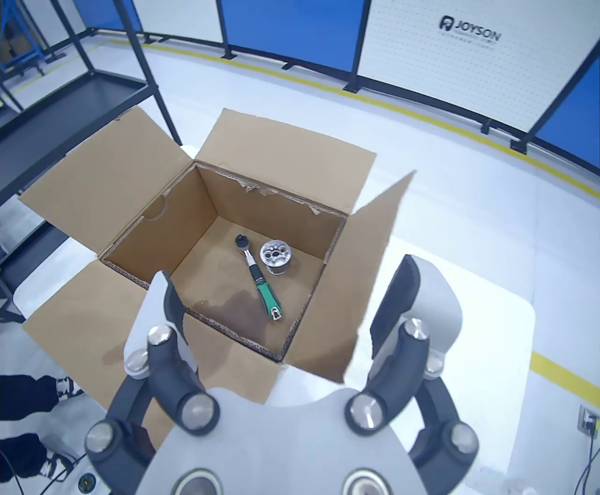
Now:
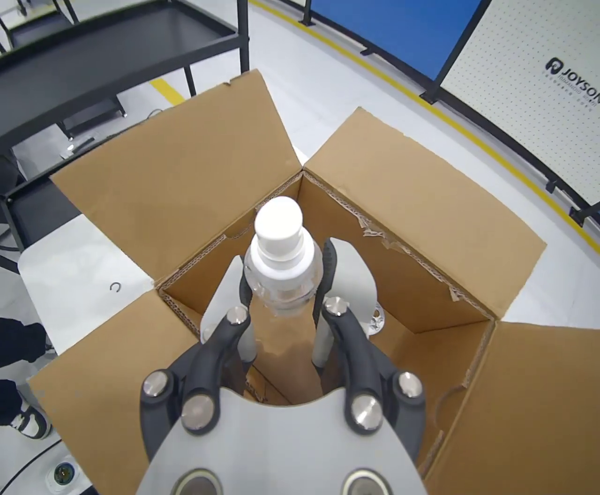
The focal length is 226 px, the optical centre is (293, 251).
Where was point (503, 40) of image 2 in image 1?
[394, 18]
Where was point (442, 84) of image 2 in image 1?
[359, 72]
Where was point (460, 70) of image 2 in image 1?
[369, 55]
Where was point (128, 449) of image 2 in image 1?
[86, 347]
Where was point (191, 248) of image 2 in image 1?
[119, 230]
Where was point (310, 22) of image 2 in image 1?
[231, 55]
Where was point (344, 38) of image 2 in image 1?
[266, 59]
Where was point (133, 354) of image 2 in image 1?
[87, 296]
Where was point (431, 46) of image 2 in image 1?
[338, 43]
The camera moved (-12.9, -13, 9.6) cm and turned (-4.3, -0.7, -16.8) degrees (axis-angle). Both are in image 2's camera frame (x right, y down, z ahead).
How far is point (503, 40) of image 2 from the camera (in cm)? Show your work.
Match in image 1: (394, 18)
Lens distortion: too large to triangulate
Estimated depth: about 118.1 cm
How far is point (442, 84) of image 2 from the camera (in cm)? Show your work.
Match in image 1: (359, 72)
Lens distortion: too large to triangulate
Estimated depth: about 162.6 cm
